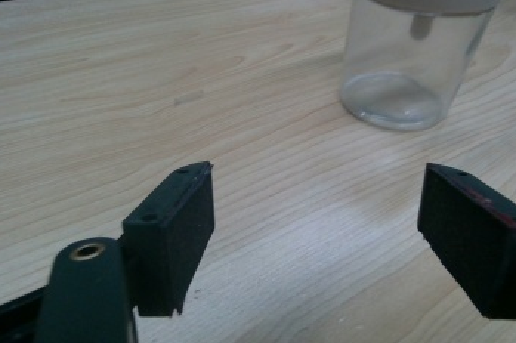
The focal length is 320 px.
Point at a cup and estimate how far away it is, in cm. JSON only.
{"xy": [408, 58], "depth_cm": 17.8}
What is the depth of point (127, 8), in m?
0.347
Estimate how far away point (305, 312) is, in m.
0.130
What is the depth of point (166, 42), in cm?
29.3
